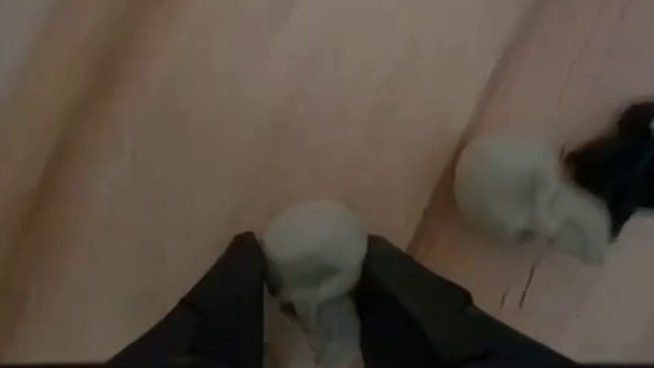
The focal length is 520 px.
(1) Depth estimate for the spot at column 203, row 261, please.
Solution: 11.2 cm from the camera.
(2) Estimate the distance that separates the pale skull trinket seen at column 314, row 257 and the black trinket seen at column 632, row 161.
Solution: 7.4 cm or so.
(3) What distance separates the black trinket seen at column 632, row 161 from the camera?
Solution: It's roughly 12.0 cm from the lens.
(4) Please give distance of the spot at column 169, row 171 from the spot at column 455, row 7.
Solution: ~7.4 cm
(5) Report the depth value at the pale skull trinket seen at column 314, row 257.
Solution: Depth: 10.2 cm.
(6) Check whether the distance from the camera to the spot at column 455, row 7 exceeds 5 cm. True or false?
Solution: true
